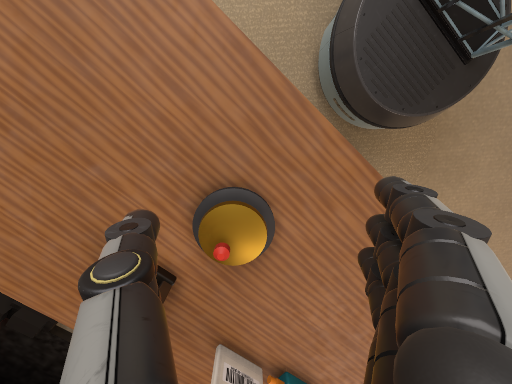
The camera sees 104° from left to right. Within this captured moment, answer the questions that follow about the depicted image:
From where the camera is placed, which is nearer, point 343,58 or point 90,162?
point 90,162

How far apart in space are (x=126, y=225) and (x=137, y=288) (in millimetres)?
61

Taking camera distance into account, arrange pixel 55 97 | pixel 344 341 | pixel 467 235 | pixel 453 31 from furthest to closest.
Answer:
pixel 453 31 → pixel 344 341 → pixel 55 97 → pixel 467 235

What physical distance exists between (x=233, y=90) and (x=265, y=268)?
1.153 ft

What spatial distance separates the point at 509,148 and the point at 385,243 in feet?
5.497

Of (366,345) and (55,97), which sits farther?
(366,345)

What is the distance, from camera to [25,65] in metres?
0.312

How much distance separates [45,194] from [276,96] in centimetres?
45.5

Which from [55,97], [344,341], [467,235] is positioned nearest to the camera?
[467,235]

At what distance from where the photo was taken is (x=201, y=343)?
0.485 meters

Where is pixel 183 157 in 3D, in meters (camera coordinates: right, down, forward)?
(-0.130, -0.062, 0.359)

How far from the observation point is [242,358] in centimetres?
49.3

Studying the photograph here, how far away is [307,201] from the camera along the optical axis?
0.391 m

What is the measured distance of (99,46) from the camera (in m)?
0.308

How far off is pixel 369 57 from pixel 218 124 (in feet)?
2.215

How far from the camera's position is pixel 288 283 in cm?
44.4

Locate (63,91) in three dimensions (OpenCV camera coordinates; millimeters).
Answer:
(-311, -162, 324)

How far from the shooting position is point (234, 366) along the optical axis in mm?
461

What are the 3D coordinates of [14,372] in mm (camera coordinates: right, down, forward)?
(-1673, 1250, 1389)

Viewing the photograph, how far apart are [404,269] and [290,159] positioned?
0.314 meters

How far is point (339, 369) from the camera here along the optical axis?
20.70 inches

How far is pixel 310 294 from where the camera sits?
0.454 metres

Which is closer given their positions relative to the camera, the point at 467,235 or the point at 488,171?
the point at 467,235
